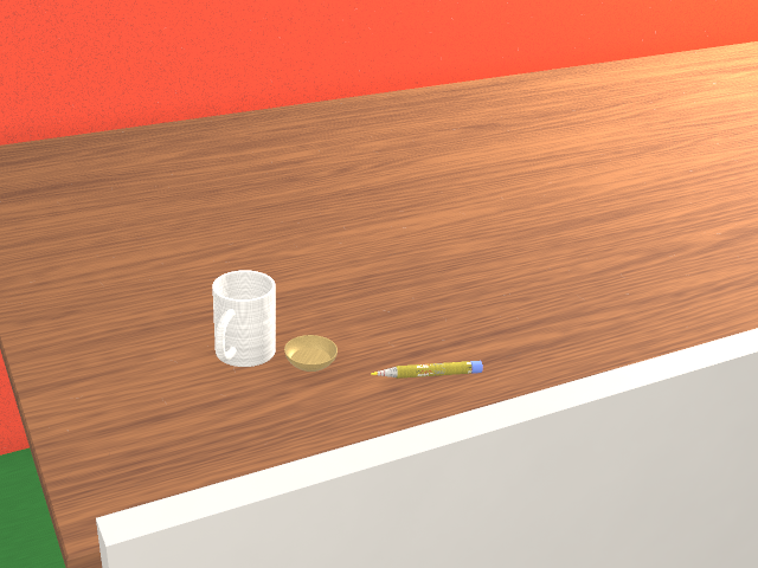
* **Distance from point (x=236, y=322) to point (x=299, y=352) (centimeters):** 9.2
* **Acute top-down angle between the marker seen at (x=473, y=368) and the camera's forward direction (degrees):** 77
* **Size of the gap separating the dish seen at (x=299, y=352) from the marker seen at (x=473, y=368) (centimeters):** 4.4
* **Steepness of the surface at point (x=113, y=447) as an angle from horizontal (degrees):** 0
